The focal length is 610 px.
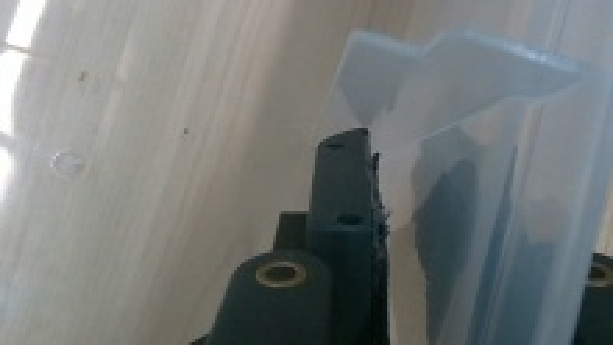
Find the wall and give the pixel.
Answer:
(544, 274)

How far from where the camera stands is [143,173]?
0.146 m

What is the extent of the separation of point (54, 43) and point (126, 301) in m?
0.063

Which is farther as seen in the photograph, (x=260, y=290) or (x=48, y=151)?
(x=48, y=151)

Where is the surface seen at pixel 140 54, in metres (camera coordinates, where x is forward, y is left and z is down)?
(0.148, 0.039, -0.028)

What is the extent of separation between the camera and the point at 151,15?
149mm

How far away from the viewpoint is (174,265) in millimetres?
145

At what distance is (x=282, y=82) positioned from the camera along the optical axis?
0.488ft

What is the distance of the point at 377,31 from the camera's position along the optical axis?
0.150 m

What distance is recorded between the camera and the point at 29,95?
147 millimetres

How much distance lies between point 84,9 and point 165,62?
0.073ft

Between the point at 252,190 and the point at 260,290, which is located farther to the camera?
the point at 252,190

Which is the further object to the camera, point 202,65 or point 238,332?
point 202,65

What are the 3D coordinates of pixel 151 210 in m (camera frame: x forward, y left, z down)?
(0.146, 0.036, 0.009)

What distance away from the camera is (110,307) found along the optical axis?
0.474 feet

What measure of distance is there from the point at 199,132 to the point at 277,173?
0.021 m

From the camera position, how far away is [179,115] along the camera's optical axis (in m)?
0.148

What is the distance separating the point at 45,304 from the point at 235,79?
0.069 m
